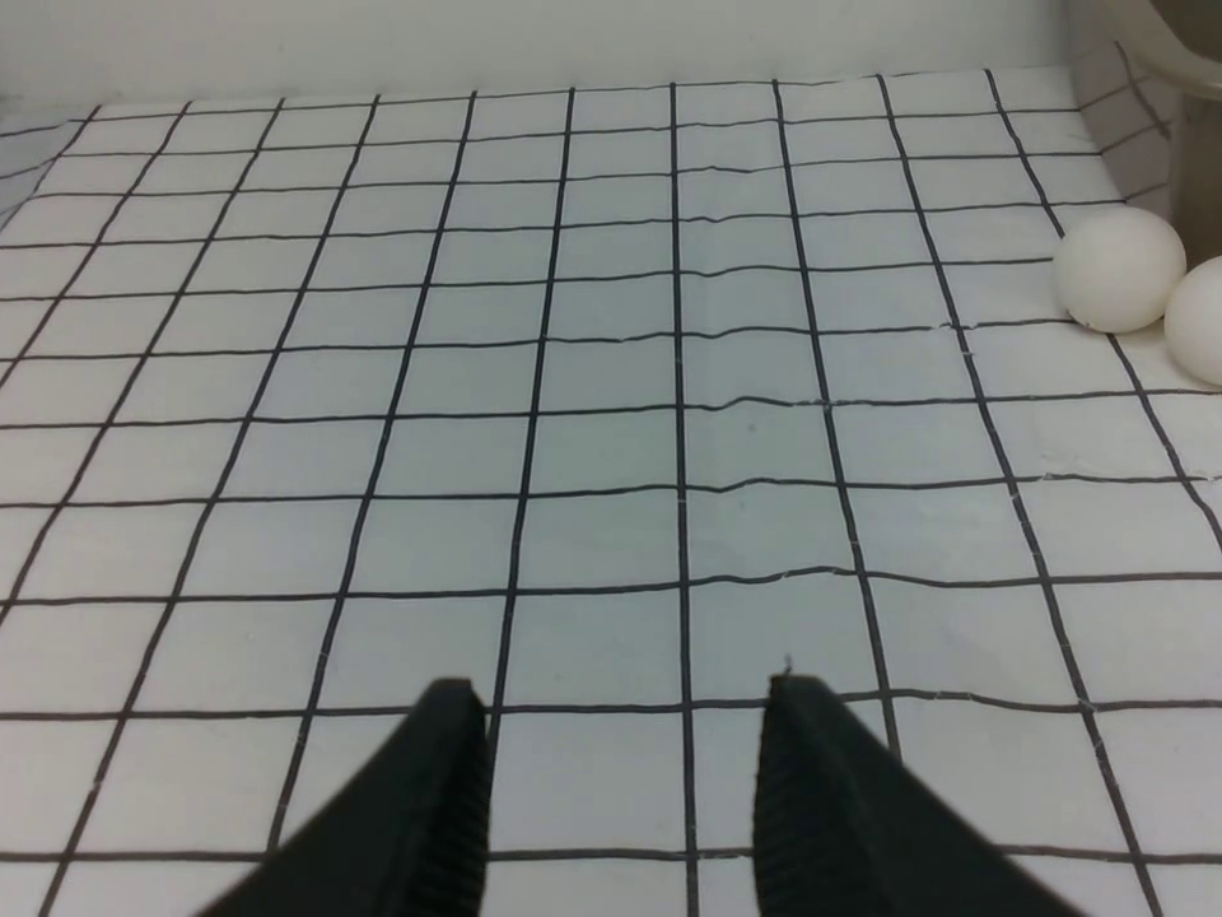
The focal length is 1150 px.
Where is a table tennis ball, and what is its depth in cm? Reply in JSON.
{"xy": [1122, 256], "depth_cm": 37.2}
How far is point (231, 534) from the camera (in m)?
0.345
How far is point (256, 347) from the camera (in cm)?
41.9
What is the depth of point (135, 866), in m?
0.265
